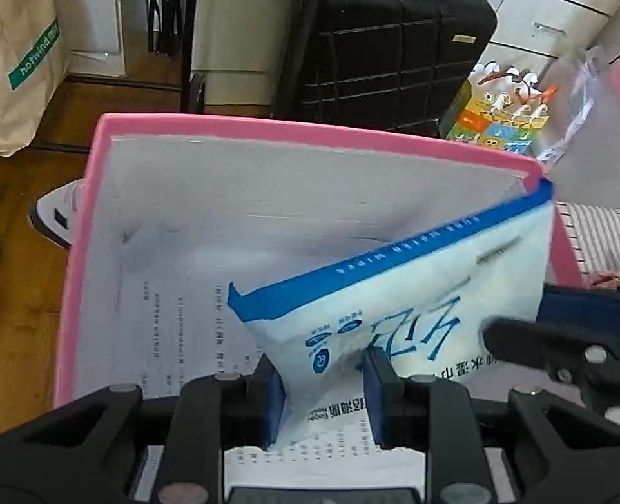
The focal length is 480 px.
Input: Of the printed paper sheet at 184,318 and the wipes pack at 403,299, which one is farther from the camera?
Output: It's the printed paper sheet.
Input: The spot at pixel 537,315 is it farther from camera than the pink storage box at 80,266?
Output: yes
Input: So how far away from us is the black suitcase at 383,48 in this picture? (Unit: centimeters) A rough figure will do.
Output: I'd estimate 78 centimeters.
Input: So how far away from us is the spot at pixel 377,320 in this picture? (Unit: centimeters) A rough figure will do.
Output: 14 centimeters or so.
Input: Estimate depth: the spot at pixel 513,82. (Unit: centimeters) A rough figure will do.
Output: Depth: 114 centimeters.
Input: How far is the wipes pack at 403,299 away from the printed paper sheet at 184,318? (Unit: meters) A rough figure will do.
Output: approx 0.14 meters
